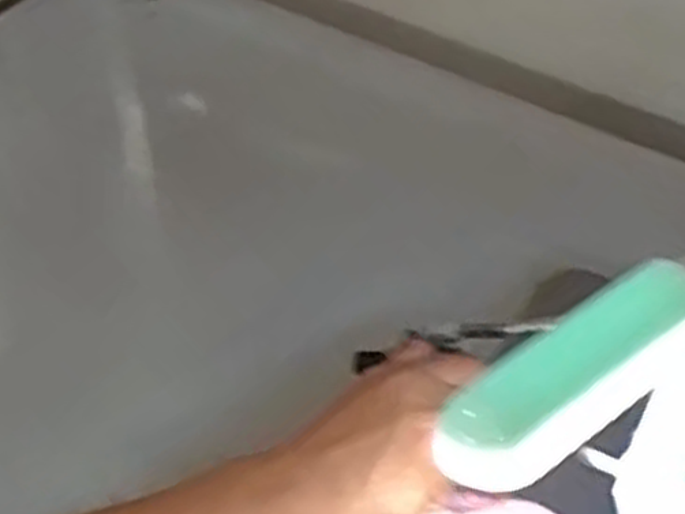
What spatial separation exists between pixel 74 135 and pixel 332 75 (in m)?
0.264

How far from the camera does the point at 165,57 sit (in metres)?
0.967

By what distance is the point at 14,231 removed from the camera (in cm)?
103.1

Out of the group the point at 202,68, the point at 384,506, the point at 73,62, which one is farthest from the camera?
the point at 202,68

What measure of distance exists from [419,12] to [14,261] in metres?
0.484

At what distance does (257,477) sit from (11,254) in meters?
0.737

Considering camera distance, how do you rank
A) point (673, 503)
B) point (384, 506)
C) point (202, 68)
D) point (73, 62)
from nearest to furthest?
point (673, 503)
point (384, 506)
point (73, 62)
point (202, 68)

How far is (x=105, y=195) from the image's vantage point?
1.069 metres

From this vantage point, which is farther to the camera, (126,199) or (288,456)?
(126,199)

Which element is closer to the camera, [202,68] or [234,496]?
[234,496]

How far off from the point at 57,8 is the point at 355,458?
0.607 metres

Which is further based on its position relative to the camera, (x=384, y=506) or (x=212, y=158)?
(x=212, y=158)

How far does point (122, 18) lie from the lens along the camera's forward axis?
899 millimetres

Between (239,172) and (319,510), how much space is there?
0.770 m

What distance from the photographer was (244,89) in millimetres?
1034

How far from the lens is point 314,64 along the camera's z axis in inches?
40.48

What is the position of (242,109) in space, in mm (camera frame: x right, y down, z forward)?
(-103, -152, 1045)

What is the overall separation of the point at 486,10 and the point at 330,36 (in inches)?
6.12

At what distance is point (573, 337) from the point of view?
0.244 metres

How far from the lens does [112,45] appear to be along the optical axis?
920 mm

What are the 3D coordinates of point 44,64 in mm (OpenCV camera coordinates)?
(-260, -168, 888)

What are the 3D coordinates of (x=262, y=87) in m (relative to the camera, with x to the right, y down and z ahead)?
(-0.082, -0.173, 1.038)

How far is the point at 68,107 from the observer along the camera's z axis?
0.949m
